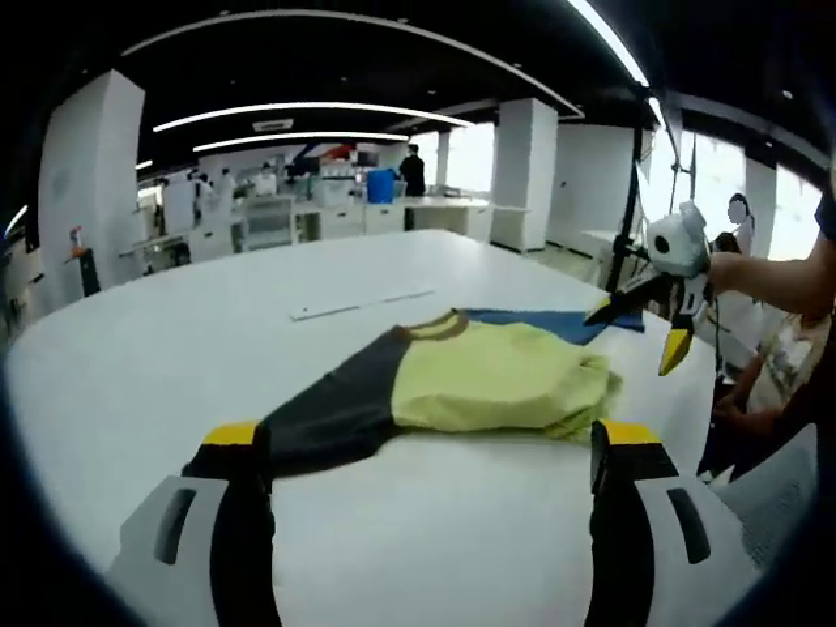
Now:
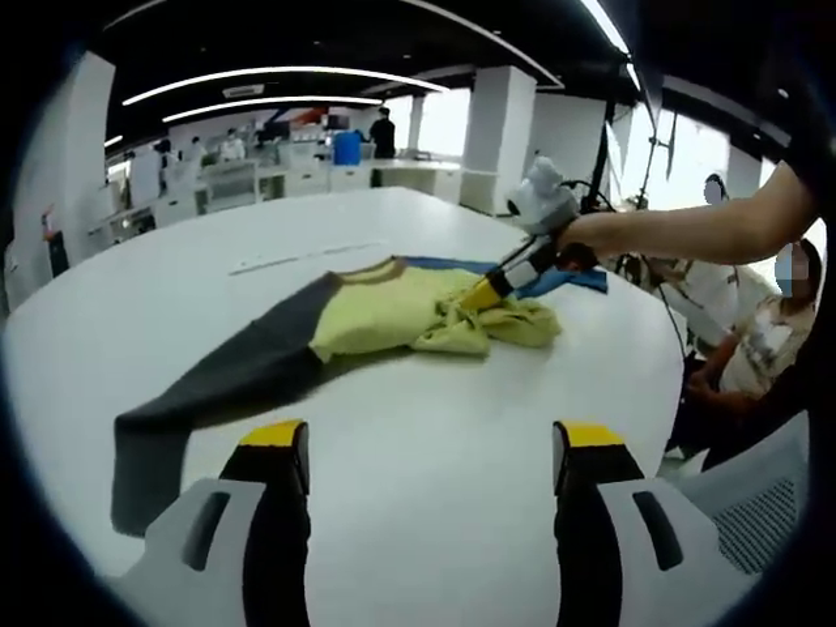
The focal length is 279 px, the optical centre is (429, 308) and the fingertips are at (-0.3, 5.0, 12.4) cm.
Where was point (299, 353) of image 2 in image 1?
[378, 411]
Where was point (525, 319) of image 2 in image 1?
[580, 369]
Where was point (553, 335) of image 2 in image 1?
[604, 381]
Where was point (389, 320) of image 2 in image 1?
[462, 379]
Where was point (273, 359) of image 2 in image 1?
[352, 415]
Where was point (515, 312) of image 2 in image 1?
[571, 363]
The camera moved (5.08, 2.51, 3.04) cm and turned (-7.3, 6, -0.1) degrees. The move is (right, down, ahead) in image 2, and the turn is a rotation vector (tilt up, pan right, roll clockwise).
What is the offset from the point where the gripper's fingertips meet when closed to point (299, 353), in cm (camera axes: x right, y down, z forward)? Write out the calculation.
Match in image 1: (378, 411)
Lens distortion: too large to triangulate
Depth by eye ≈ 23.2 cm
Right of the camera ≈ -11.8 cm
Down from the camera ≈ 4.1 cm
Offset = (right, down, depth) - fingertips = (-11.8, 4.1, 23.2) - (-0.3, 5.0, 12.4) = (-11.5, -0.9, 10.8) cm
Between the fingers? no
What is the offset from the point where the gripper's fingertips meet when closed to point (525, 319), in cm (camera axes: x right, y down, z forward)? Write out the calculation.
Match in image 1: (580, 369)
Lens distortion: too large to triangulate
Depth by eye ≈ 30.4 cm
Right of the camera ≈ 11.0 cm
Down from the camera ≈ 1.2 cm
Offset = (right, down, depth) - fingertips = (11.0, 1.2, 30.4) - (-0.3, 5.0, 12.4) = (11.3, -3.8, 18.0) cm
Between the fingers? no
